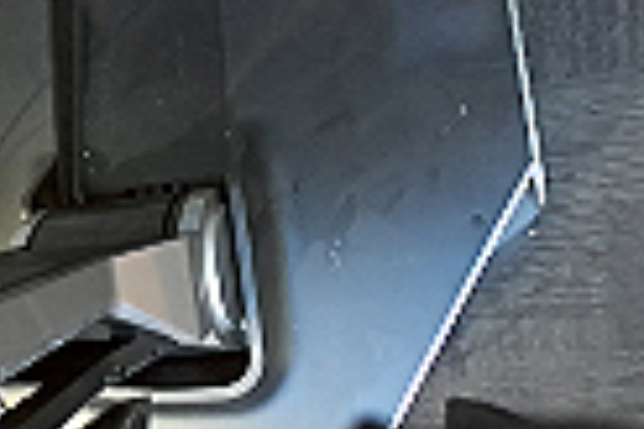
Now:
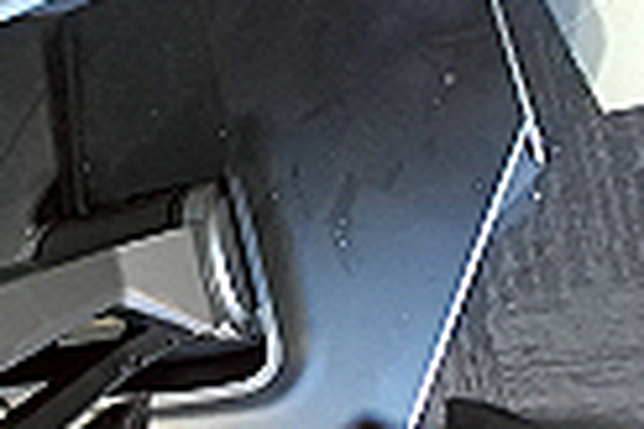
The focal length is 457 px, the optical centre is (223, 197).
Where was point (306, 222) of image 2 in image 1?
[301, 238]
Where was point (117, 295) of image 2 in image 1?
[109, 305]
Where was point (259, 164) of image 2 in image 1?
[260, 173]
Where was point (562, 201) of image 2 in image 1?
[556, 232]
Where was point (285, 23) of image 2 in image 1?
[302, 32]
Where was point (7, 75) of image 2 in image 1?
[13, 51]
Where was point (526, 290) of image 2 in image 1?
[508, 315]
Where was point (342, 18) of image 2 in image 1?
[362, 34]
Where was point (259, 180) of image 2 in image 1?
[259, 191]
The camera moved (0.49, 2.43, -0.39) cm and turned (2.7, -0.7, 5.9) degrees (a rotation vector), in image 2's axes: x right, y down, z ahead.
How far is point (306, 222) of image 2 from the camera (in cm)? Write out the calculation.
Match in image 1: (301, 238)
Lens distortion: small
With the camera's turn undone = (301, 238) rotated by (-2.7, 0.7, -5.9) degrees = (312, 251)
Parallax in y = 251 - 222 = 29 px
Pixels from centre = 251 - 197 = 54 px
Depth = (focal length × move down - pixels from centre × move ahead) / parallax = (457 × 2.43 - 54 × (-0.39)) / 29 = (1110.51 - (-21.06)) / 29 = 1131.57 / 29 = 39.0 cm
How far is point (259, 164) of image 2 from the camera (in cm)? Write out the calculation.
Match in image 1: (260, 173)
Lens distortion: small
With the camera's turn undone = (260, 173) rotated by (-2.7, 0.7, -5.9) degrees = (264, 191)
Parallax in y = 191 - 164 = 27 px
Pixels from centre = 191 - 197 = -6 px
Depth = (focal length × move down - pixels from centre × move ahead) / parallax = (457 × 2.43 - (-6) × (-0.39)) / 27 = (1110.51 - 2.34) / 27 = 1108.17 / 27 = 41.0 cm
